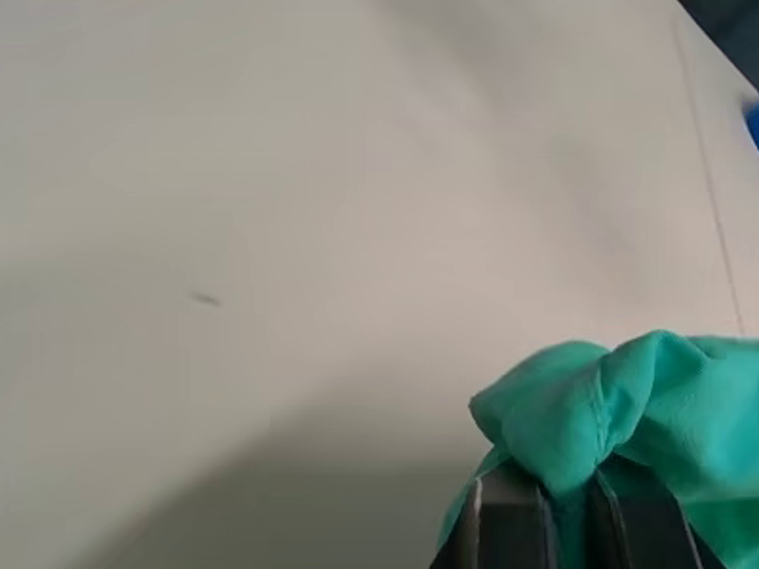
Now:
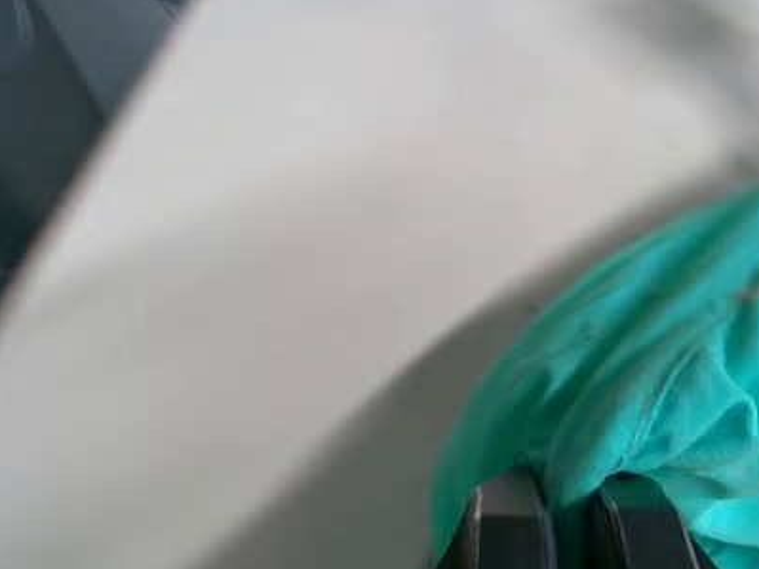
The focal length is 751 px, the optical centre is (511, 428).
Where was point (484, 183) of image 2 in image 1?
[201, 156]
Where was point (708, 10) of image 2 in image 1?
[512, 46]
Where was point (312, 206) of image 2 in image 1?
out of view
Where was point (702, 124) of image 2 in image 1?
[486, 147]
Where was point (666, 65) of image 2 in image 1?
[455, 85]
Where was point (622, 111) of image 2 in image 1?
[395, 117]
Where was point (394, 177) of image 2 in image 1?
[78, 129]
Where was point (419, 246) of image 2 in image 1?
[94, 206]
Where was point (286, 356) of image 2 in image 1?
out of view
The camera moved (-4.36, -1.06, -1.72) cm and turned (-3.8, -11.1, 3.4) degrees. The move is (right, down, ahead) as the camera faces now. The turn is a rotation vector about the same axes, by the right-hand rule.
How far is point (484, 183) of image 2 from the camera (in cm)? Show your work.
Match in image 1: (201, 156)
Lens distortion: small
Without the rotation = (201, 156) rotated by (3.8, 11.1, -3.4) degrees = (339, 131)
Parallax in x = 339 - 484 = -145 px
Pixels from centre = 339 - 511 = -172 px
Depth = (focal length · move right - pixels from centre · move ahead) / parallax = (751 · (-4.36) - (-172) · (-1.72)) / (-145) = (-3274.36 - 295.84) / (-145) = -3570.2 / (-145) = 24.6 cm
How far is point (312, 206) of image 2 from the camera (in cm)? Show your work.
Match in image 1: out of view, so can't triangulate
Depth by eye ≈ 20.0 cm
